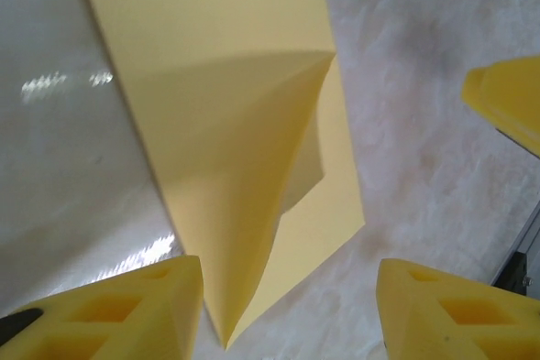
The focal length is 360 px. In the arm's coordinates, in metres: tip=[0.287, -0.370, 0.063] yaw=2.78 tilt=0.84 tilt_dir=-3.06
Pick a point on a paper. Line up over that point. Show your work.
Paper: at (211, 9)
Going straight down, the gripper lands at: (197, 228)
Gap right in the image ≈ 0.007 m
Gap up in the image ≈ 0.074 m
Image right, in the arm's axes = (cos(yaw), sin(yaw)) = (cos(2.78), sin(2.78)) = (-0.935, 0.354)
Image up, in the arm's axes = (-sin(yaw), cos(yaw)) = (-0.354, -0.935)
Move = gap right * image right + gap up * image up = 0.007 * (-0.935, 0.354) + 0.074 * (-0.354, -0.935) = (-0.033, -0.067) m
Target = tip + move = (0.287, -0.370) + (-0.033, -0.067) = (0.254, -0.437) m
Length of the move = sqrt((-0.033)^2 + (-0.067)^2) = 0.075 m
Lined up before the move (within 0.02 m)? 0.075 >= 0.02, so no
